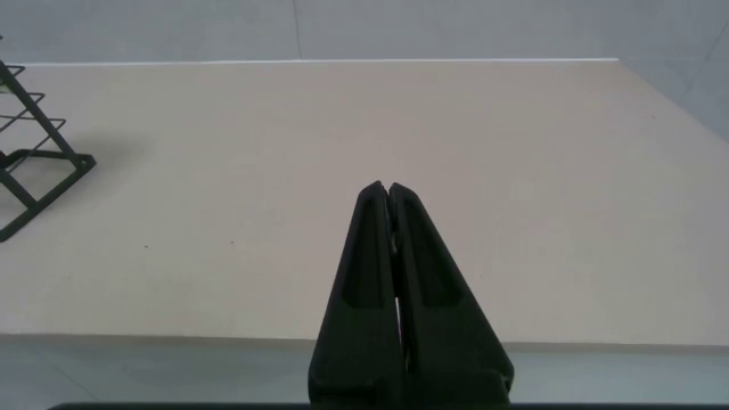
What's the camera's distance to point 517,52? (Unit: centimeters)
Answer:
Roughly 75.1 cm from the viewpoint.
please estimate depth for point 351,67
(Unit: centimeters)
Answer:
Looks like 63.9 cm.
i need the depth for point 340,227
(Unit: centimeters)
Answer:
Point 340,227 sits about 38.7 cm away.
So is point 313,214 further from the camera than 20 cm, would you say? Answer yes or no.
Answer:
yes
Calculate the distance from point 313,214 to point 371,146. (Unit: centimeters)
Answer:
Around 13.6 cm, point to point.
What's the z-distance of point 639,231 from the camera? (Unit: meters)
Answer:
About 0.381 m from the camera.
